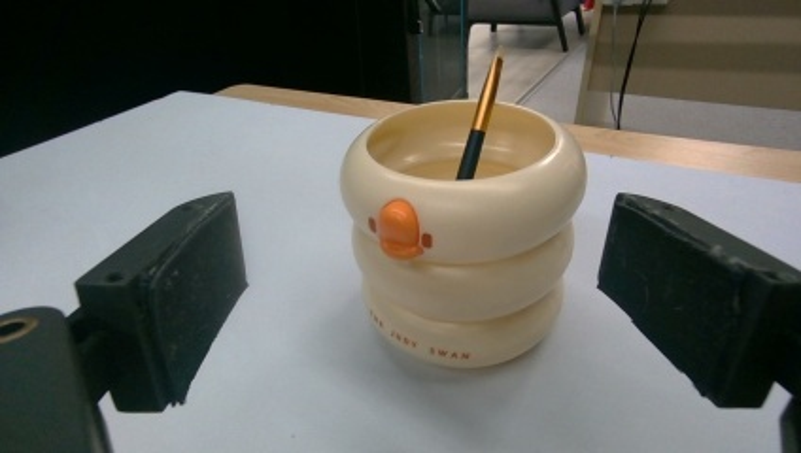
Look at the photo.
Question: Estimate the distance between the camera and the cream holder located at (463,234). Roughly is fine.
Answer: 143 millimetres

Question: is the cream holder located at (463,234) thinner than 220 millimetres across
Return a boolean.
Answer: True

